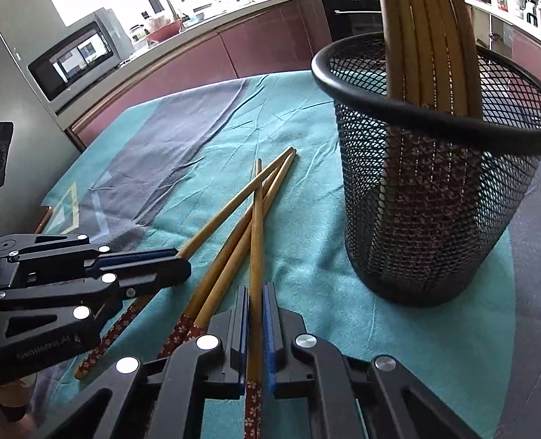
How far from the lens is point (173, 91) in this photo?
2.440 feet

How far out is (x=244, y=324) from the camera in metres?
0.09

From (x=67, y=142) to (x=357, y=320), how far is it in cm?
62.6

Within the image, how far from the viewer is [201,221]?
178mm

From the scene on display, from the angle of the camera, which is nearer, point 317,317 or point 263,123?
point 317,317

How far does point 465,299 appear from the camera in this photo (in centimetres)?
9.7

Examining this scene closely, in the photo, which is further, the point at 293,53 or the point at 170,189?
the point at 293,53

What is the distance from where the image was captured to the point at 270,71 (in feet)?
4.17

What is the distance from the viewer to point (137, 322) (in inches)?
5.40

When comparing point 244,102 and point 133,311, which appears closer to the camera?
point 133,311

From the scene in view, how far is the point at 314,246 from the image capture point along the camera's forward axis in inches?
5.55

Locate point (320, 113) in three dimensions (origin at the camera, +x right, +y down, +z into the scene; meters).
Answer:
(0.048, -0.099, 0.223)

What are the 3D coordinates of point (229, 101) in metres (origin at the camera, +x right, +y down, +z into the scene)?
(-0.047, -0.142, 0.282)

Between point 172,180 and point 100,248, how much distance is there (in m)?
0.10

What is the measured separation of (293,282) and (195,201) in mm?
104

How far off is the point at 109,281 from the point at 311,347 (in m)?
0.09

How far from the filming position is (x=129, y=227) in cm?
19.6

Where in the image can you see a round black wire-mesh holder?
[436, 208]
